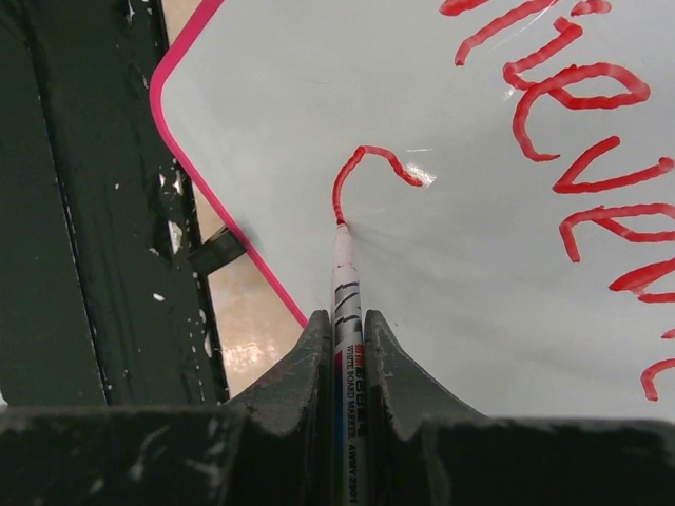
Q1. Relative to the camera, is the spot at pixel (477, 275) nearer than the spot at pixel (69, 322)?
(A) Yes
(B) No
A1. A

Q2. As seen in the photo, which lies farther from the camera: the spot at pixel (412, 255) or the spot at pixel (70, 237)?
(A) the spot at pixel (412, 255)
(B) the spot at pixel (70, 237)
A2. B

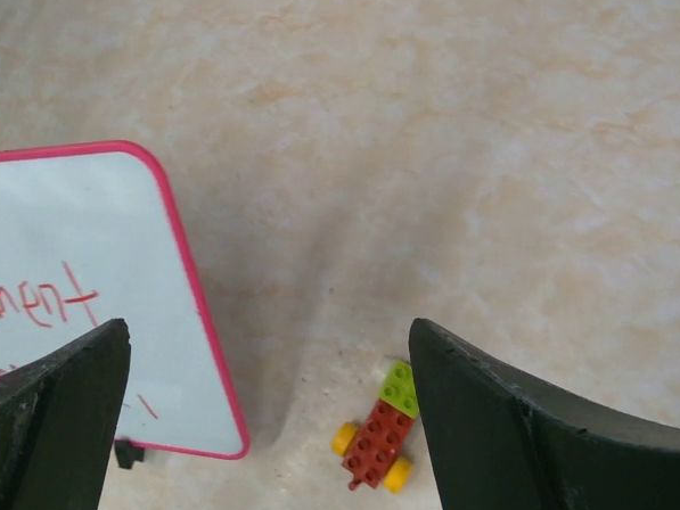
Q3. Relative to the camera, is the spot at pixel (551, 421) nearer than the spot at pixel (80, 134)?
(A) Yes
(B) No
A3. A

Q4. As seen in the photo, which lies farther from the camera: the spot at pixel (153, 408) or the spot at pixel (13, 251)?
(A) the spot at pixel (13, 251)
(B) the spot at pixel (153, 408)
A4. B

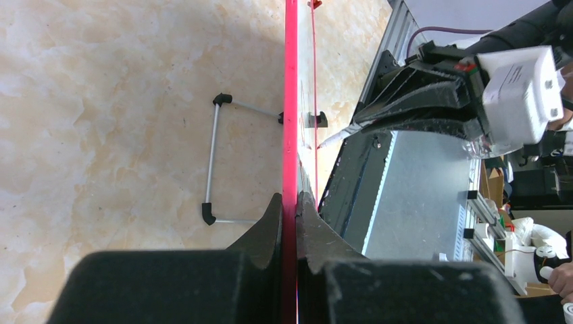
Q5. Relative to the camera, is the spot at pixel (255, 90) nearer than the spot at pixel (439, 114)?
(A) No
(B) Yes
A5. A

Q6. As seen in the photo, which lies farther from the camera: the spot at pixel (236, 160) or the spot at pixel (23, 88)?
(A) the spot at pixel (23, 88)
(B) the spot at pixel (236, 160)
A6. B

